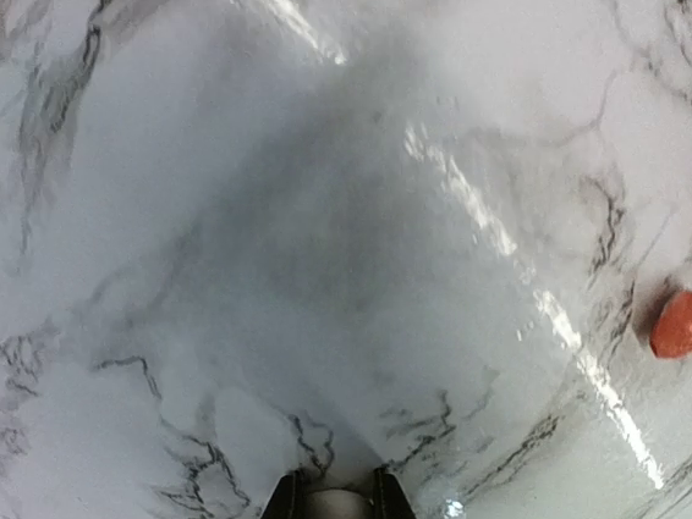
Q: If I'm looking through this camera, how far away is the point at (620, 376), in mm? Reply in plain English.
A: Around 81 mm.
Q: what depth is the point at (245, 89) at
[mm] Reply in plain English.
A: Estimated at 62 mm.
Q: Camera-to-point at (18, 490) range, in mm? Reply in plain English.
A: The depth is 102 mm.
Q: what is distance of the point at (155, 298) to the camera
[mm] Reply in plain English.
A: It's 74 mm away.
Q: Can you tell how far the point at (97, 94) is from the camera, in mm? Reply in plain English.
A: It's roughly 61 mm from the lens.
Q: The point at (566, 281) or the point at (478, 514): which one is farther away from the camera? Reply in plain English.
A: The point at (478, 514) is further.
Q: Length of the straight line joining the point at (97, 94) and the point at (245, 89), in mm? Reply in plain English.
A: Estimated: 28 mm.
